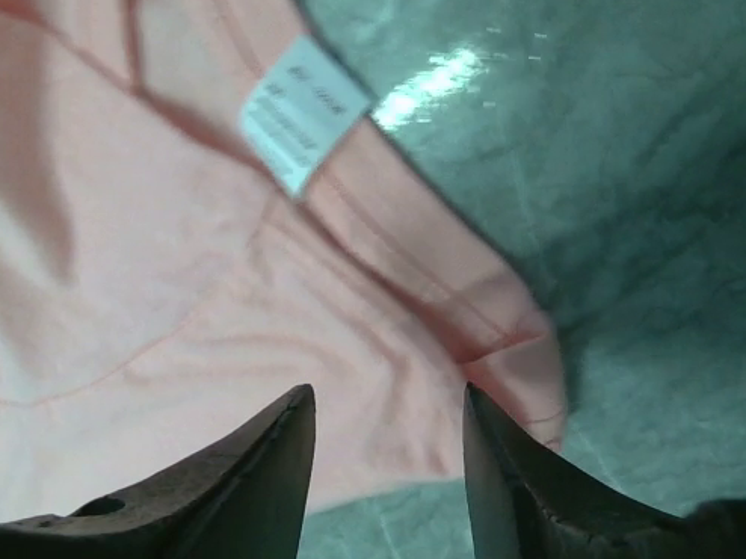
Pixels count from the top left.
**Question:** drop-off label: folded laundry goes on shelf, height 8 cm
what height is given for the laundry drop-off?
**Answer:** 8 cm

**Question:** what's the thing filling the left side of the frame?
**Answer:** a pink piece of fabric, likely a garment

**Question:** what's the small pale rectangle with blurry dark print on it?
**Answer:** It's a tag attached to the fabric.

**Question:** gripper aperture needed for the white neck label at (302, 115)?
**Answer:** 0.033 metres

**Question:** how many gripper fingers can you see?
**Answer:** Two gripper fingers are visible.

